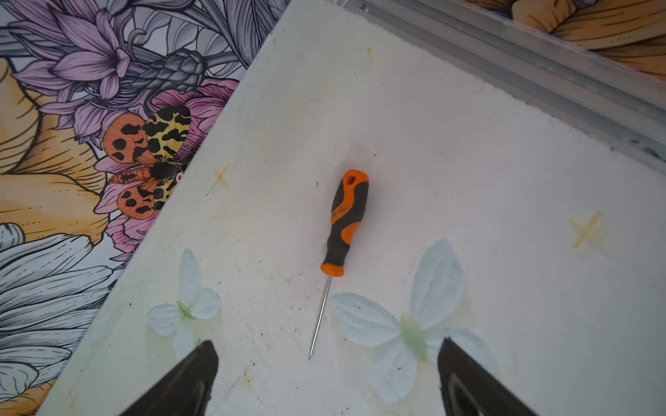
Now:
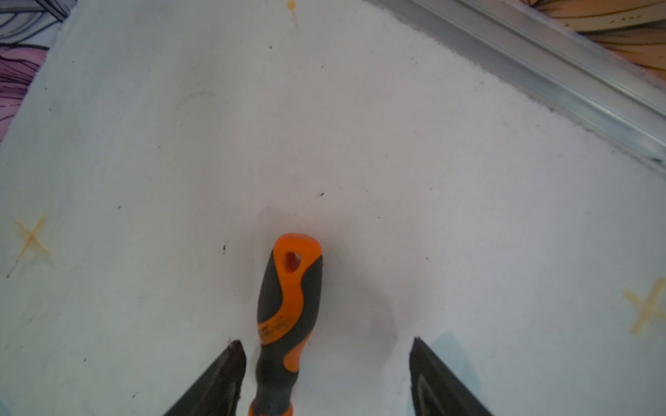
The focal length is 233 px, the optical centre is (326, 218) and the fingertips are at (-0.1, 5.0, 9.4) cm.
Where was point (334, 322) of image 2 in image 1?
[376, 228]
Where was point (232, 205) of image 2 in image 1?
[324, 160]
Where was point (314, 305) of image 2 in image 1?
[361, 206]
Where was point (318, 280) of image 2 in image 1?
[365, 193]
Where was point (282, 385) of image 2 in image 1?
[339, 247]
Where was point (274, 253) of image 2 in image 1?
[342, 178]
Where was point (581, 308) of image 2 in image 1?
[537, 228]
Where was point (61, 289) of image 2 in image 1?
[231, 202]
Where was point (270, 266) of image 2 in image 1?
[343, 183]
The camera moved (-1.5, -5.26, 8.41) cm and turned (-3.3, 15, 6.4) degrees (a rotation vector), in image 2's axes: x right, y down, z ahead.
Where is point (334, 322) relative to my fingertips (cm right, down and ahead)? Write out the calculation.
In image 1: (376, 228)
Lens distortion: small
With the camera's turn undone = (376, 228) rotated by (3.3, -15, -6.4) degrees = (314, 212)
Disparity in y = 212 - 322 = -110 px
Pixels from centre = 212 - 218 = -6 px
Depth = (focal length · move down - pixels from centre · move ahead) / disparity = (233 · (-5.26) - (-6) · 8.41) / (-110) = (-1225.58 - (-50.46)) / (-110) = -1175.12 / (-110) = 10.7 cm
Right of the camera ≈ 0.4 cm
Down from the camera ≈ 4.4 cm
From the fingertips = (right, down, depth) - fingertips = (0.4, 4.4, 10.7) - (-0.1, 5.0, 9.4) = (0.5, -0.6, 1.3) cm
If I closed now, would that point be between the fingertips? maybe
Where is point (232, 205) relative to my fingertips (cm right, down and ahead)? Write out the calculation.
In image 1: (324, 160)
Lens distortion: small, but non-square pixels can throw off triangulation
Depth by eye ≈ 12.2 cm
Right of the camera = (x - centre x) · depth / focal length = (232 - 326) · 12.2 / 233 = -4.9 cm
Down from the camera = (y - centre y) · depth / focal length = (205 - 218) · 12.2 / 233 = -0.7 cm
From the fingertips = (right, down, depth) - fingertips = (-4.9, -0.7, 12.2) - (-0.1, 5.0, 9.4) = (-4.8, -5.7, 2.8) cm
If I closed now, would that point be between the fingertips? no
